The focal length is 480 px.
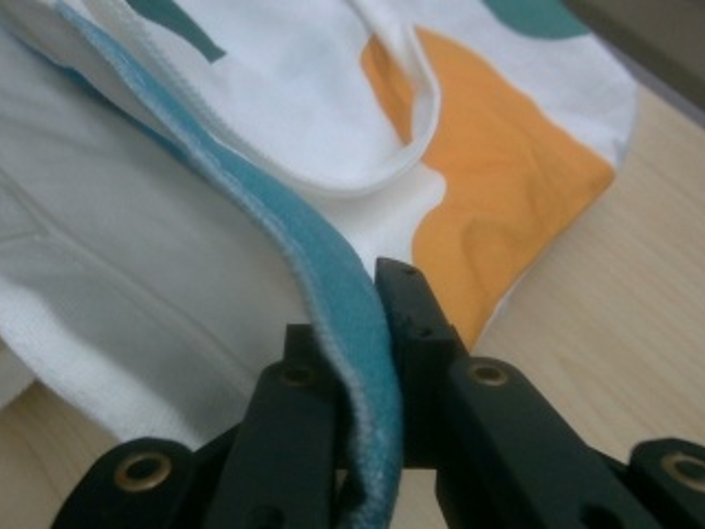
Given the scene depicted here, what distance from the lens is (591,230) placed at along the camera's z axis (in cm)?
29.3

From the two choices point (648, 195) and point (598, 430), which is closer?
point (598, 430)

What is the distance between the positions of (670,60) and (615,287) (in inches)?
58.60

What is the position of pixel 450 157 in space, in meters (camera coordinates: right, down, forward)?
(0.047, -0.052, 0.237)

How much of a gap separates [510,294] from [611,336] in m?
0.058

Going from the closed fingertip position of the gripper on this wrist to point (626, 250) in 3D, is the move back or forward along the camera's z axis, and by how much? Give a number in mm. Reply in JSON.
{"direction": "forward", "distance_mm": 181}

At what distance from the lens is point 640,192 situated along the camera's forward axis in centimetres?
33.8

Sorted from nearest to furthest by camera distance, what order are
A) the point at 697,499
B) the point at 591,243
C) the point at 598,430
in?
the point at 697,499 < the point at 598,430 < the point at 591,243

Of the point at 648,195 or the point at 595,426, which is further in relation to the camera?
the point at 648,195

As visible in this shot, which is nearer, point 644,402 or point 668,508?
point 668,508

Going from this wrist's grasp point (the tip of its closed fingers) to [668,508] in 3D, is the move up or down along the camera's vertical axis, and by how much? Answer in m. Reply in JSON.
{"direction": "down", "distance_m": 0.022}

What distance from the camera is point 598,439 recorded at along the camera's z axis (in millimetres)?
210

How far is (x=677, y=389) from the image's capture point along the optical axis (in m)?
0.245

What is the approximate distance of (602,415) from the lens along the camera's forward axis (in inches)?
8.58

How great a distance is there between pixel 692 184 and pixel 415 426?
39.6 centimetres

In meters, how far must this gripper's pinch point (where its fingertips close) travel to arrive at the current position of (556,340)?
0.155

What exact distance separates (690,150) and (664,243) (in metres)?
0.147

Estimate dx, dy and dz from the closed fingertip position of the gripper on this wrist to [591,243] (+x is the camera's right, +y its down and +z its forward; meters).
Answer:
(0.136, -0.019, 0.172)

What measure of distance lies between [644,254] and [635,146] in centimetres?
12.0

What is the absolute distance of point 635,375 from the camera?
0.783 feet

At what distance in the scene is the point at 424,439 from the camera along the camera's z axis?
7.7 centimetres

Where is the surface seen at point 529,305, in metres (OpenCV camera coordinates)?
(0.085, 0.020, 0.238)

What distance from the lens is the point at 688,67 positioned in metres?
1.392

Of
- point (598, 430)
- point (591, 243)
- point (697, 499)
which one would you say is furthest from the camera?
point (591, 243)

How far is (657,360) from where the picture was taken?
25.1 centimetres

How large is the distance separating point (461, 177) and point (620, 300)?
11.5cm

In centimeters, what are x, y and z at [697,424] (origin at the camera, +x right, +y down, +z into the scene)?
(16.2, 7.5, 23.7)
